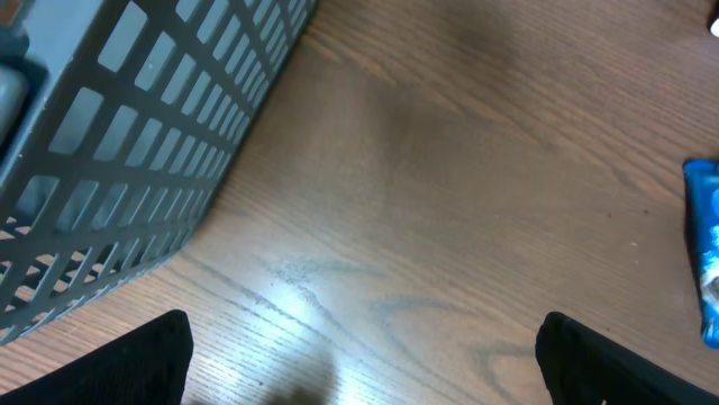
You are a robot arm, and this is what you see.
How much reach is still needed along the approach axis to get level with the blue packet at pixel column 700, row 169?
around 0.279 m
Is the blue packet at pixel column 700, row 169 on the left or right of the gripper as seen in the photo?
right
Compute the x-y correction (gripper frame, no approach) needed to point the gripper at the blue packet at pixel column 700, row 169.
0.348 m to the right / 0.060 m down
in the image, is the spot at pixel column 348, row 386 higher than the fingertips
no
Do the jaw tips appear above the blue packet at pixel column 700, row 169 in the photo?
no
